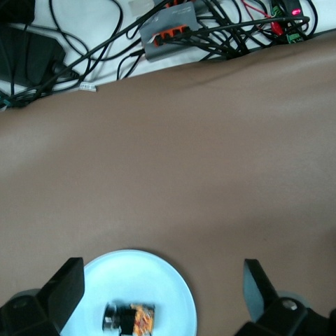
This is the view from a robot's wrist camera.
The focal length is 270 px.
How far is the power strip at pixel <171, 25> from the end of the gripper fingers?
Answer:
Roughly 40.5 cm
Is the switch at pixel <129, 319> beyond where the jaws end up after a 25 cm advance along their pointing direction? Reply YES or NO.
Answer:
NO
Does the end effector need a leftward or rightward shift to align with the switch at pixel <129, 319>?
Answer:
Left
